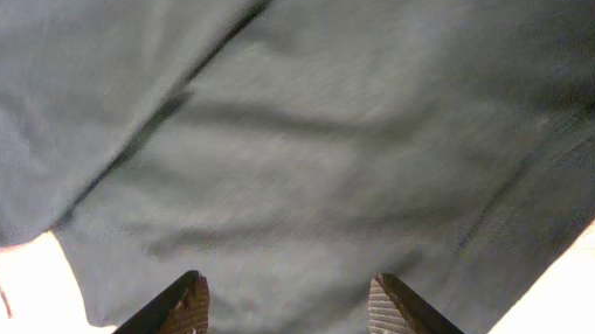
Input: How far back from the lens is the black T-shirt @ 289,118? I need it in inches. Tell me briefly.
Output: That's 6.7 in.
Input: vertical gripper-frame offset to the black T-shirt @ 289,118? I need it in inches. Tell me briefly.
Output: Jog 0.6 in up.
